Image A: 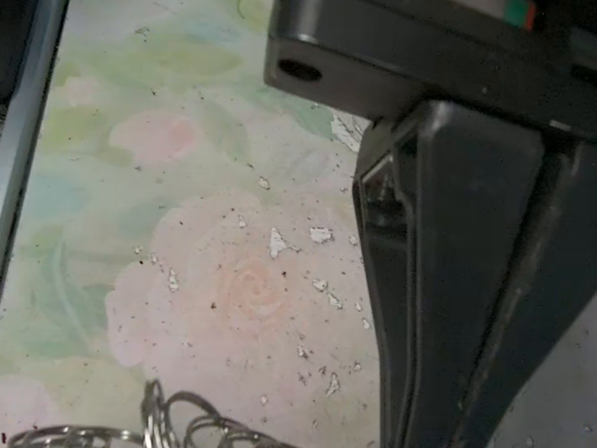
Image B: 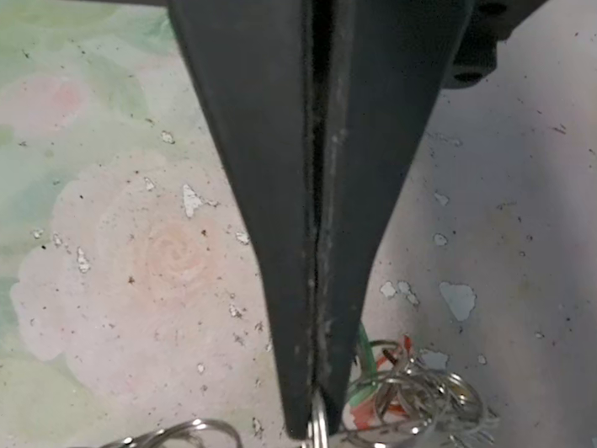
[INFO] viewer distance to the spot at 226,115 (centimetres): 8.7
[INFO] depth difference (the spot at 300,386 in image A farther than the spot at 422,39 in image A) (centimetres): 18.9
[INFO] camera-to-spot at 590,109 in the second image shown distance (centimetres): 34.4
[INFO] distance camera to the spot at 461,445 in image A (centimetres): 10.2
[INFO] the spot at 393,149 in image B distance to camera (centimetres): 9.0
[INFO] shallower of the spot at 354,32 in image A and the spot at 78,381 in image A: spot at 354,32 in image A
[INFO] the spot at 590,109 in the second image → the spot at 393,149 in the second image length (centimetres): 31.1
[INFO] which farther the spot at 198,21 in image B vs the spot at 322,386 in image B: spot at 322,386 in image B
